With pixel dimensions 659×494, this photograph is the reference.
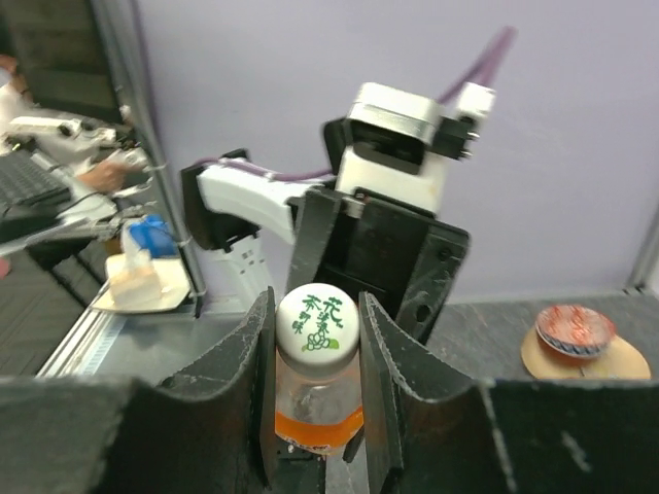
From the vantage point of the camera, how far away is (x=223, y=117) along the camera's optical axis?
0.738 m

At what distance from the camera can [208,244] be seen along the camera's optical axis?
0.541 meters

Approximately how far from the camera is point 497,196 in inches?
32.25

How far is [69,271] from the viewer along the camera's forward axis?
209.1cm

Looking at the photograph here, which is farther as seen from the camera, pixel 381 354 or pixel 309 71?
pixel 309 71

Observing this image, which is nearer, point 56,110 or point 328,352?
point 328,352

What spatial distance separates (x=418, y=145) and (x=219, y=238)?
38.9cm

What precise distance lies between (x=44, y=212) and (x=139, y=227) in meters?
0.492

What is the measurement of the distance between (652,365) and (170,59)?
1006 millimetres

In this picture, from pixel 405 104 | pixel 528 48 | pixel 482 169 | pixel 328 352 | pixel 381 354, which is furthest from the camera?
pixel 482 169

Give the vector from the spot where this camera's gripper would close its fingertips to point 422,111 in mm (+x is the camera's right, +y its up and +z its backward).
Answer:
(47, 85, -42)

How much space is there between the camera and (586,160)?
773 millimetres

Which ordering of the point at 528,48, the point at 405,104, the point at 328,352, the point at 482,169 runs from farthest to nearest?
1. the point at 482,169
2. the point at 528,48
3. the point at 405,104
4. the point at 328,352

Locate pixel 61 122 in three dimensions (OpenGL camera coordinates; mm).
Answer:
(-763, 358, -1142)

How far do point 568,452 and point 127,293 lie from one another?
100.4 cm

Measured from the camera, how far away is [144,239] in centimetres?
107.9

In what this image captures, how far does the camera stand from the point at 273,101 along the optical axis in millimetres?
722

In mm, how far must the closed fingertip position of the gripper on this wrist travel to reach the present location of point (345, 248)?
92

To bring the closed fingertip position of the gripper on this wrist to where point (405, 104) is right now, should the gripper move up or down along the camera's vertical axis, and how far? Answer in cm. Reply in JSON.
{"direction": "up", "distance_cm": 8.9}

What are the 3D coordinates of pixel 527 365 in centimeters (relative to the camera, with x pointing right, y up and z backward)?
(35.9, -21.1, -71.6)

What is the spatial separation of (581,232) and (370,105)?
0.852 metres

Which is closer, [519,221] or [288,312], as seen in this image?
[288,312]

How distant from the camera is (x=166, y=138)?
760mm

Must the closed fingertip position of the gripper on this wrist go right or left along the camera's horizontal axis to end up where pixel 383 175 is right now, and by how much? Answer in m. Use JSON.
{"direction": "right", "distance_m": 0.033}

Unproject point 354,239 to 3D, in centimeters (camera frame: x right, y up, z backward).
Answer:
(1.5, 0.5, -22.9)

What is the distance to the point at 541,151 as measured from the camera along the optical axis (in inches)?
30.13

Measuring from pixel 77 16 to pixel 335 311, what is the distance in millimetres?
643
